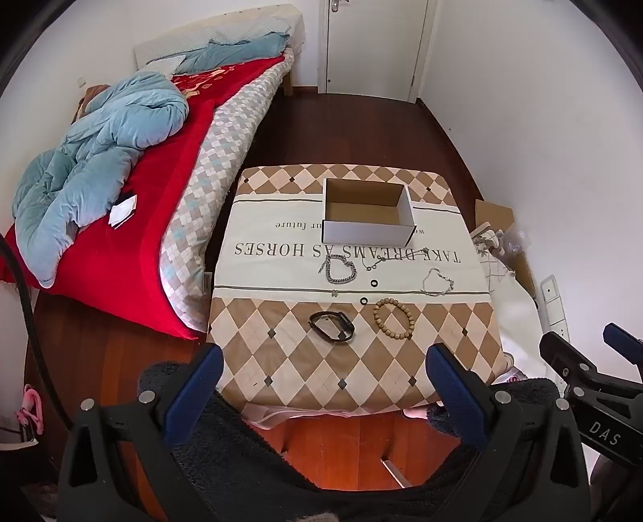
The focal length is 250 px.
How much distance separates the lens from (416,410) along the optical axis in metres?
0.668

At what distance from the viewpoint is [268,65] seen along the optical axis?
1071mm

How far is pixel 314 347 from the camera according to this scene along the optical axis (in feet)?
1.300

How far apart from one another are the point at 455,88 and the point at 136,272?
1980mm

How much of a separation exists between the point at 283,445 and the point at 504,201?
139.1cm

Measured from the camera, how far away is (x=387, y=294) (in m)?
0.445

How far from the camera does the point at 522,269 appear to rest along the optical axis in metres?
0.788

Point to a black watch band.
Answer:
[332,326]

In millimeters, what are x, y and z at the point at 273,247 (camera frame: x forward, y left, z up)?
(490, 99, 50)

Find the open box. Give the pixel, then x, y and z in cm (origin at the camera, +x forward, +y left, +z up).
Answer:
(368, 229), at (45.1, -8.5, 8.0)

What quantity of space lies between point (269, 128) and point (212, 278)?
141.0 cm

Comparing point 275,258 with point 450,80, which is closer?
point 275,258

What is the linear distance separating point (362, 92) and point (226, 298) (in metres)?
2.271

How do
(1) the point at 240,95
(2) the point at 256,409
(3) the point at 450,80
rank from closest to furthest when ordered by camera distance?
(2) the point at 256,409 < (1) the point at 240,95 < (3) the point at 450,80

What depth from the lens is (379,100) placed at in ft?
5.958

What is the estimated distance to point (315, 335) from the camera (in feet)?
1.332

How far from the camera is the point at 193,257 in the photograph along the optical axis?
0.491 metres

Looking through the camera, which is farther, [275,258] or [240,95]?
[240,95]

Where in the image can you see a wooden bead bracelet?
[393, 318]

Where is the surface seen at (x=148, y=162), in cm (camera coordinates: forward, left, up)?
(57.6, 54.6, 34.5)
